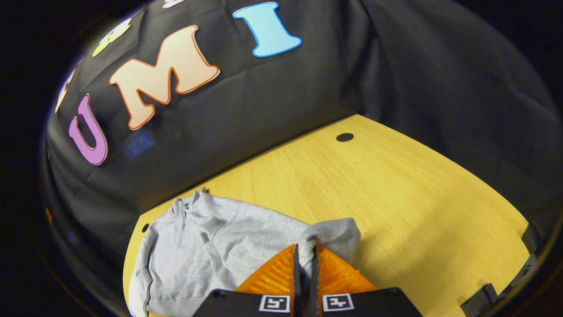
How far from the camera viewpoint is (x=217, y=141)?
2.088ft

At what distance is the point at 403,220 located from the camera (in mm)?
232

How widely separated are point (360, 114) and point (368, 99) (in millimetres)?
98

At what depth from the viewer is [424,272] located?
5.36 inches

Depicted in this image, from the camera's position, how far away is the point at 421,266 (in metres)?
0.15

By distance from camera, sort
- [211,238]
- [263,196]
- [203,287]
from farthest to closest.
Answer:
[263,196] > [211,238] > [203,287]

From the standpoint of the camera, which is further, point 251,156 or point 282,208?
point 251,156

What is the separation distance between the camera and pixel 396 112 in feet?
2.45

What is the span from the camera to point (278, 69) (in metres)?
0.60

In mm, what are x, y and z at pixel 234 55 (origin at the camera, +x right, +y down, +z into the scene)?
(-191, -436, 542)

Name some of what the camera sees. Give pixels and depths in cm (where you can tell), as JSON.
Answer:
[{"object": "dark bracket", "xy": [480, 300]}, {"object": "light grey zip-neck sweatshirt", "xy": [211, 251], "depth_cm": 28.8}, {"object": "yellow wooden table", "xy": [393, 202], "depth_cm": 27.5}]

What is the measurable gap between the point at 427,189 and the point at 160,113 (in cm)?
82.6

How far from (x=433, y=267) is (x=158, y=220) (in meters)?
0.73

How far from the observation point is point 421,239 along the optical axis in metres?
0.18

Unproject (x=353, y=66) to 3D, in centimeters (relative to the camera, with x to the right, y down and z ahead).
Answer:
(29.3, -47.2, 63.8)

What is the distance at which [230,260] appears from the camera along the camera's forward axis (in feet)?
0.85

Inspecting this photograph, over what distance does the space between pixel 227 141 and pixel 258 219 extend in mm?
401

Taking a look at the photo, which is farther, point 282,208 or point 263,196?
point 263,196
